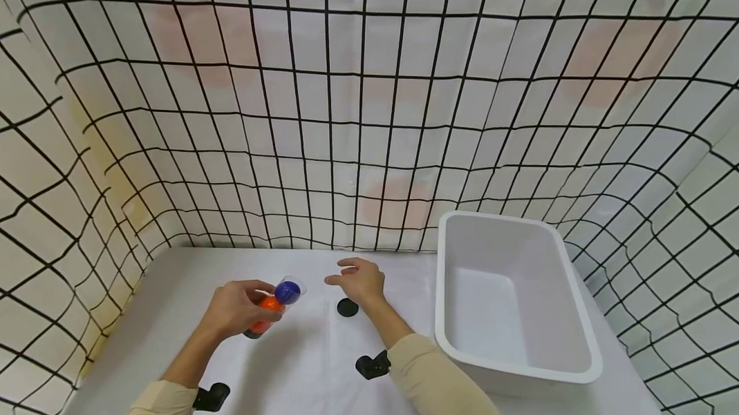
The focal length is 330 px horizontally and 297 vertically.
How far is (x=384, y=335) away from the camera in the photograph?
18.08 inches

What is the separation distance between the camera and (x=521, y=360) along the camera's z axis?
2.056 ft

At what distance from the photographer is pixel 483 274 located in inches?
29.89

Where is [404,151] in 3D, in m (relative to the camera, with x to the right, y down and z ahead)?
(0.060, -0.110, 0.598)

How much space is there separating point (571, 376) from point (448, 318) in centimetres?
24.6

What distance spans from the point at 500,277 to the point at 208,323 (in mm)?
606

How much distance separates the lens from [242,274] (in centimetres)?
74.7

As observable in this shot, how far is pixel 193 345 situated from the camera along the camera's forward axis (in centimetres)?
38.9

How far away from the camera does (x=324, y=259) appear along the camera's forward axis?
30.96 inches

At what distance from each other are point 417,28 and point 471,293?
1.907 feet

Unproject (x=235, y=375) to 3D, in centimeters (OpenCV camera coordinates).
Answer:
(-24.1, 33.6, 57.3)

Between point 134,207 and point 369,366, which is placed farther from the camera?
point 134,207

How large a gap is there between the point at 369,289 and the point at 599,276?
594 millimetres

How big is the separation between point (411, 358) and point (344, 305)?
0.289 meters

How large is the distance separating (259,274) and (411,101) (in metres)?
0.519

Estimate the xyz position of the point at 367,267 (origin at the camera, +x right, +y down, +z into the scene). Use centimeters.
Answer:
(-0.3, 11.5, 57.5)

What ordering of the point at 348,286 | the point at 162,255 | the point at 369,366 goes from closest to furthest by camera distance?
the point at 369,366
the point at 348,286
the point at 162,255

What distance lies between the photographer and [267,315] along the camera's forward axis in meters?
0.505

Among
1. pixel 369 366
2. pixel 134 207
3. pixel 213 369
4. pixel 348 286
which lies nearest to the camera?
pixel 369 366

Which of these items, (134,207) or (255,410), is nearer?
(255,410)

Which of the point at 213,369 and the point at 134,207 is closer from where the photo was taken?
the point at 213,369

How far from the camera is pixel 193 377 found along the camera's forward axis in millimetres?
372

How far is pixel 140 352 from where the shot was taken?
593 millimetres
